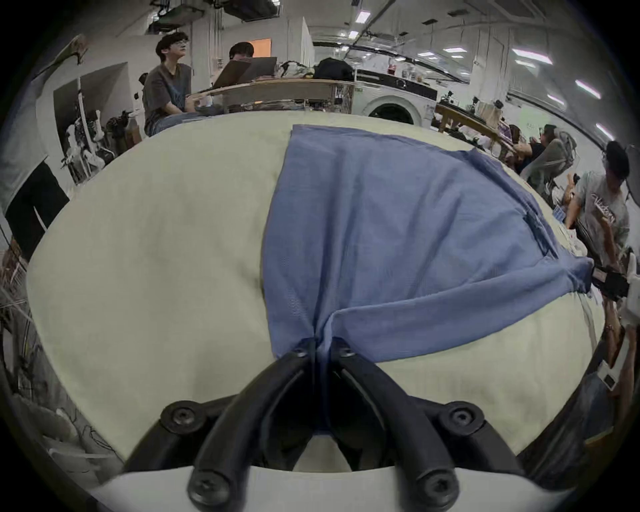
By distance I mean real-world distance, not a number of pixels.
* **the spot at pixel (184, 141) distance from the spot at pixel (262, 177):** 402 millimeters.
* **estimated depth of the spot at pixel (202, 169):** 230 millimeters.
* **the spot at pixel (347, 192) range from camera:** 195 millimeters.
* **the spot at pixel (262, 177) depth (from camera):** 212 millimeters.
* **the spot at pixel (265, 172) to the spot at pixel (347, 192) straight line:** 109 millimeters.
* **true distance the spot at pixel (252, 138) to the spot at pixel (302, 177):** 224 millimeters.
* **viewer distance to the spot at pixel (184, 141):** 367 millimeters.
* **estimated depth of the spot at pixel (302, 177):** 212 millimeters.
